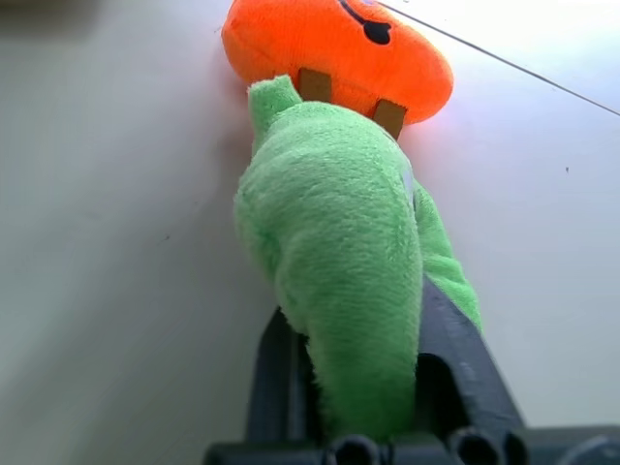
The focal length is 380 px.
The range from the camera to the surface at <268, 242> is 6.7 centimetres.
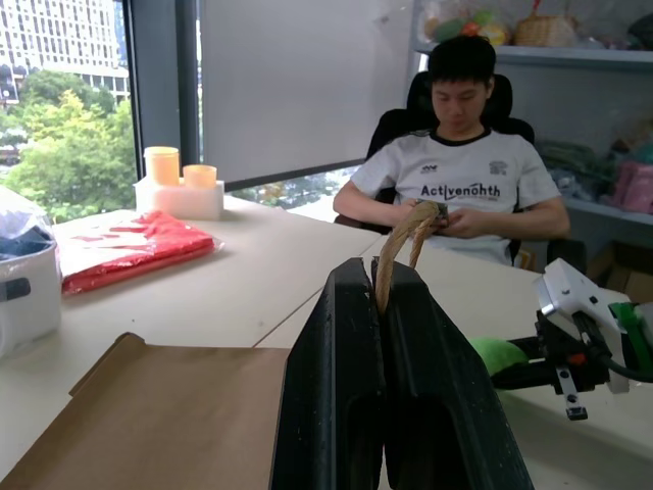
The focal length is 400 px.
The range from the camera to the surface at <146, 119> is 106.6 centimetres.
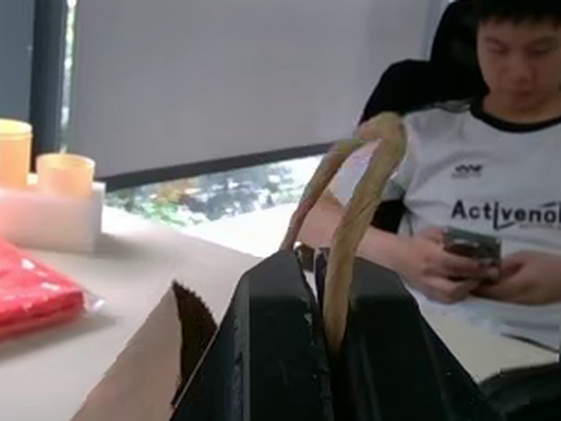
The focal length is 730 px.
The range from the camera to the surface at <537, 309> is 101.5 centimetres.
